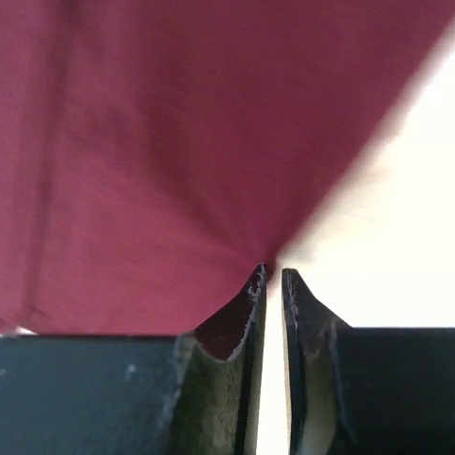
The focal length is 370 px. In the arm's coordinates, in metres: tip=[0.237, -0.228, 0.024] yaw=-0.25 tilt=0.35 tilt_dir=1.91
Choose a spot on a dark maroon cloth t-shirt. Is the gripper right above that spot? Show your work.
Dark maroon cloth t-shirt: at (164, 137)
Going straight down, the gripper lands at: (279, 263)
Error right in the picture: about -0.041 m
Error up in the picture: about 0.051 m
Picture right, in the arm's axes = (cos(yaw), sin(yaw)) = (cos(-0.25), sin(-0.25)) = (0.969, -0.247)
Picture up, in the arm's axes = (-sin(yaw), cos(yaw)) = (0.247, 0.969)
Move = error right * picture right + error up * picture up = -0.041 * (0.969, -0.247) + 0.051 * (0.247, 0.969) = (-0.027, 0.060) m
Goal = tip + move = (0.237, -0.228) + (-0.027, 0.060) = (0.210, -0.168) m
Distance to move = sqrt((-0.027)^2 + 0.060^2) = 0.066 m
Lined up (within 0.02 m)? 0.066 >= 0.02, so no
